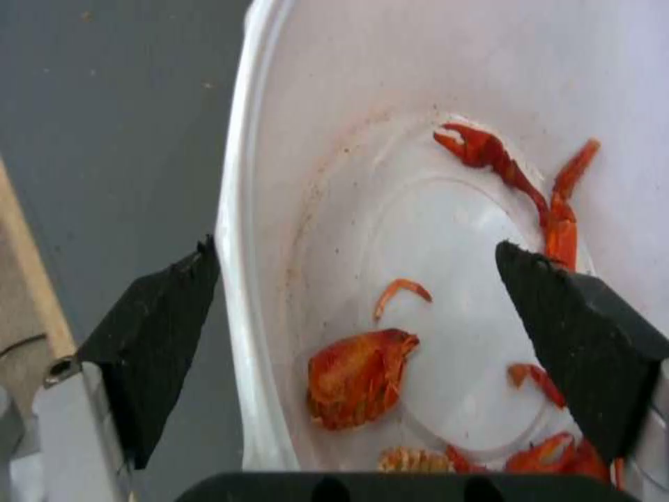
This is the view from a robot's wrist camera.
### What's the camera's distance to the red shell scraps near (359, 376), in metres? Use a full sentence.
Looking through the camera, the red shell scraps near (359, 376) is about 0.15 m away.

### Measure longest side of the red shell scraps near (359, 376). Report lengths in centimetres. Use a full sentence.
At full length, the red shell scraps near (359, 376) measures close to 5 cm.

